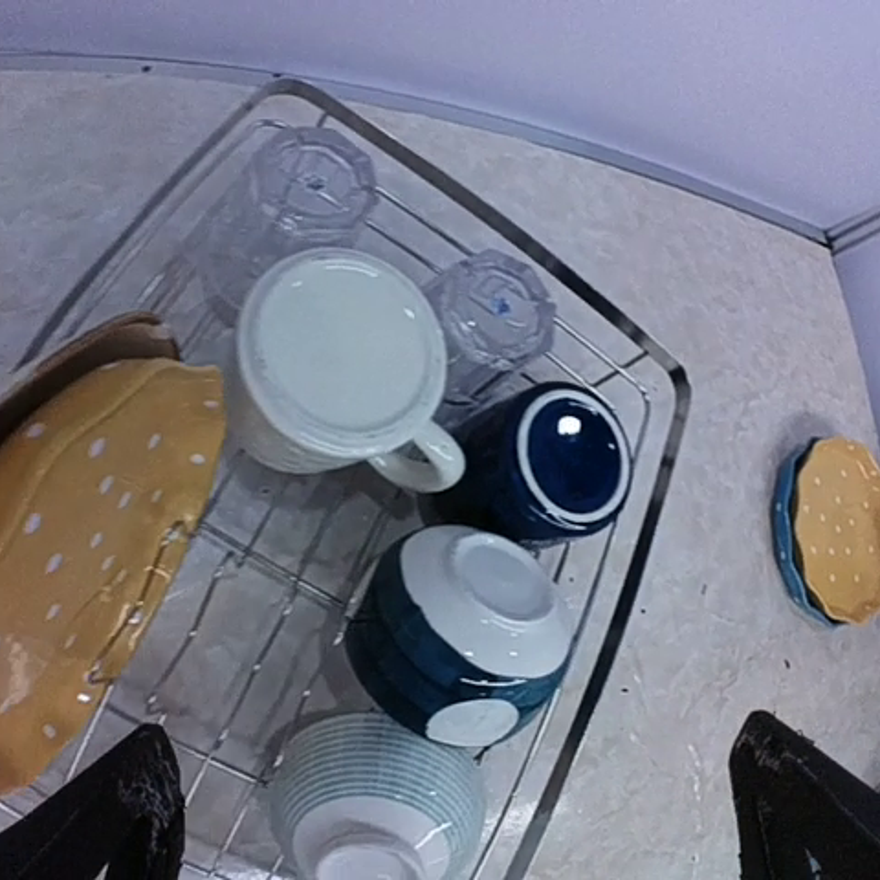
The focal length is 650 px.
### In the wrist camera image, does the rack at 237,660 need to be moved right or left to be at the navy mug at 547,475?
Right

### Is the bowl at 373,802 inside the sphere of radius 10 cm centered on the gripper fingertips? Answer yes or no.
No

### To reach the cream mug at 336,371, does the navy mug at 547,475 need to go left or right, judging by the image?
Left

